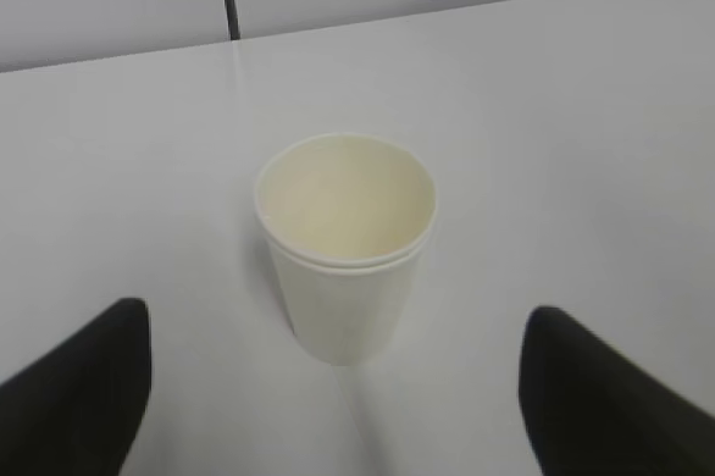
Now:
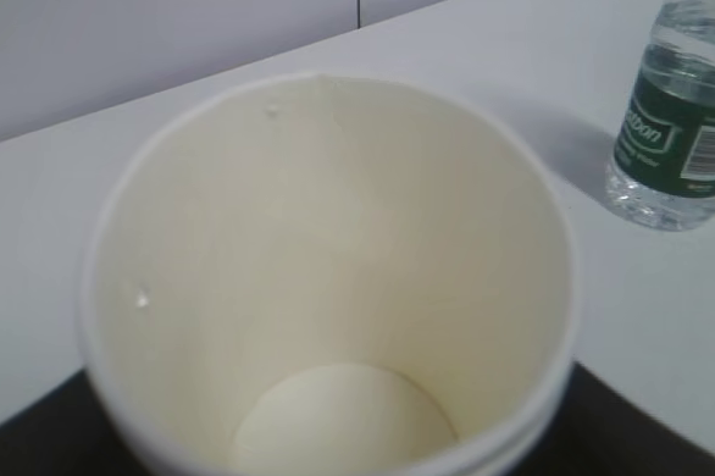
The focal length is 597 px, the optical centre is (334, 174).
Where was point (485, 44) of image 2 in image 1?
out of view
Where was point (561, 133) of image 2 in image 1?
out of view
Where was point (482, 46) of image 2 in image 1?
out of view
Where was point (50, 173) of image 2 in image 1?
[420, 93]
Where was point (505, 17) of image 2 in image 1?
out of view
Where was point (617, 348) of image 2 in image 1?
out of view
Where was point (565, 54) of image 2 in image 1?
out of view
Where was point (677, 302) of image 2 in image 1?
out of view
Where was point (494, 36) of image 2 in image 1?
out of view
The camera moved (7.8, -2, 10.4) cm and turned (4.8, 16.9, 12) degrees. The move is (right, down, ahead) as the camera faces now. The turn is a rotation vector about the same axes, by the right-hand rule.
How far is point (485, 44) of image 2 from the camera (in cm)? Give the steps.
In image 1: out of view, so can't triangulate
Depth ~ 48.0 cm
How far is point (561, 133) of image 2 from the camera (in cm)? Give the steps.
In image 1: out of view, so can't triangulate
Depth ~ 37.6 cm
